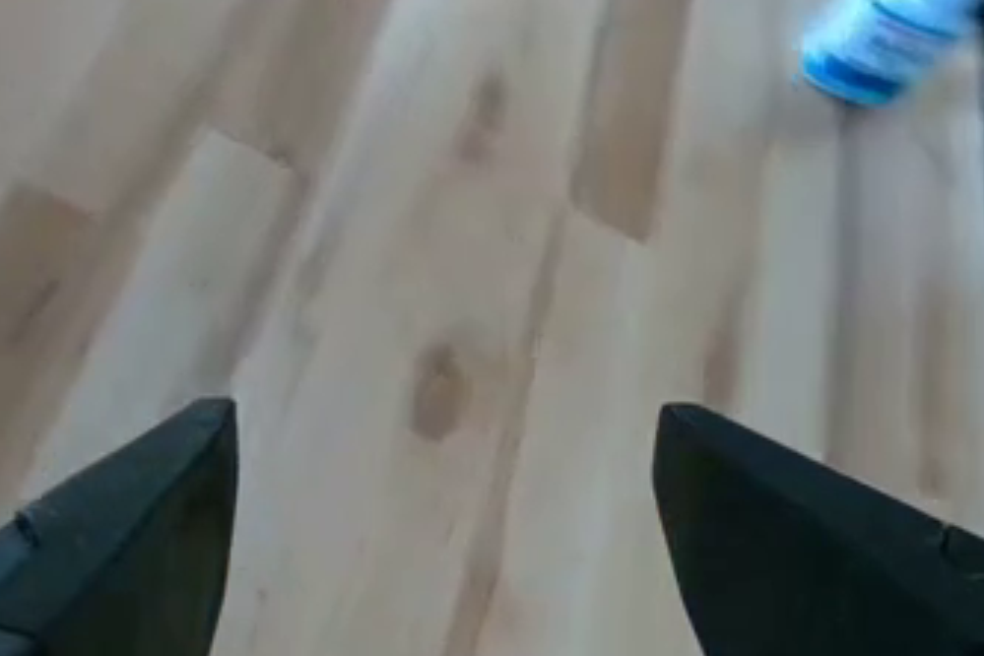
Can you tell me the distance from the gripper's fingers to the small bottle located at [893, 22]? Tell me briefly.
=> Roughly 42.8 centimeters.
